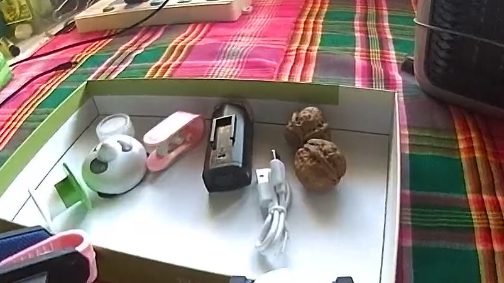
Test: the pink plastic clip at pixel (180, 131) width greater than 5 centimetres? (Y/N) N
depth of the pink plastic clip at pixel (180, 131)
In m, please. Looks like 0.242 metres.
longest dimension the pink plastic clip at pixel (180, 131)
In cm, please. Probably 4.4 centimetres.
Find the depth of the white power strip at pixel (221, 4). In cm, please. 41.4 centimetres.
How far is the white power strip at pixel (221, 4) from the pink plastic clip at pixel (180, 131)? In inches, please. It comes to 9.8 inches.
